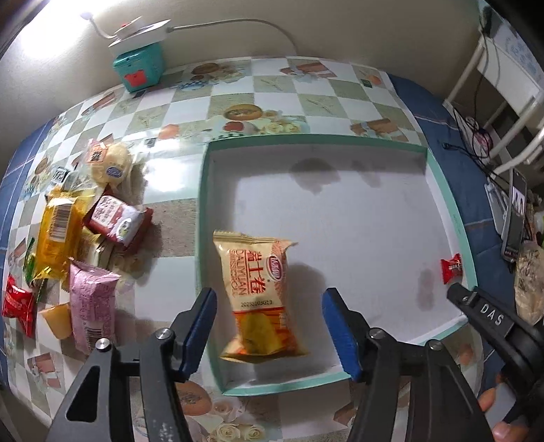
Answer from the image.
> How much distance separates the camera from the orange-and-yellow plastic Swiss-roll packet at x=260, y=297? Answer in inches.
6 inches.
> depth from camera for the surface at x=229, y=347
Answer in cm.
About 14 centimetres from the camera.
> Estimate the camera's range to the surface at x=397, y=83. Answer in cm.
Looks like 37 centimetres.
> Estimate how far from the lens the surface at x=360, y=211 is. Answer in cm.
Depth: 22 centimetres.
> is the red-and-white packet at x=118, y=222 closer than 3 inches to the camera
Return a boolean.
False
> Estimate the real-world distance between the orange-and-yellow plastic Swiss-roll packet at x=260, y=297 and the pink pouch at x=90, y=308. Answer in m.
It comes to 0.15 metres.
